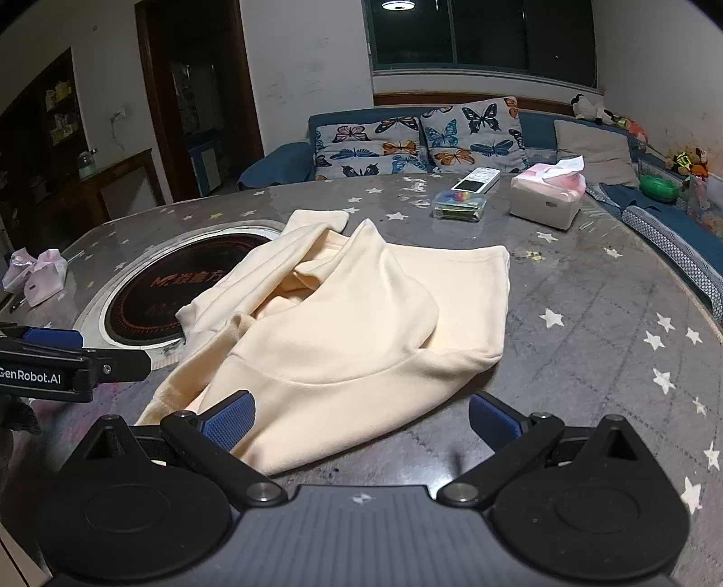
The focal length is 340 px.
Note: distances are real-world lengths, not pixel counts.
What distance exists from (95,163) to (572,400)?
10.740 ft

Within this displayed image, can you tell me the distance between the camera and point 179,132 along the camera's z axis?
2129 mm

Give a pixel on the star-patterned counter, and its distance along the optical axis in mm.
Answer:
[587, 316], 239 mm

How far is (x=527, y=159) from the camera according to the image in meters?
1.698

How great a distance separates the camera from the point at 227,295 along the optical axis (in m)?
0.248

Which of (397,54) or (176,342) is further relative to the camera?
(397,54)

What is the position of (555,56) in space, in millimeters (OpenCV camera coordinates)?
(1680, -2219, 1887)

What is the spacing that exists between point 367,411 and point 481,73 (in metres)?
2.735

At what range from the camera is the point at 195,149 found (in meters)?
2.736

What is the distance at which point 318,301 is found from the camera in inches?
9.64

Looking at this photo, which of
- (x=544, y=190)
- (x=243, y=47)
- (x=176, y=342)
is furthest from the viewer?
(x=243, y=47)

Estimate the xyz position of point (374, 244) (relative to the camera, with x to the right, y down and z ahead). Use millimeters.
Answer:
(12, -59, 286)

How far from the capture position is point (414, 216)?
424 mm

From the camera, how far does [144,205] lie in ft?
7.390

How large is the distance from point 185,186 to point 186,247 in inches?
95.00

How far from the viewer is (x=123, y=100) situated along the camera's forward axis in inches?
67.82

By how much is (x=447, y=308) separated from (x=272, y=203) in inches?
15.82
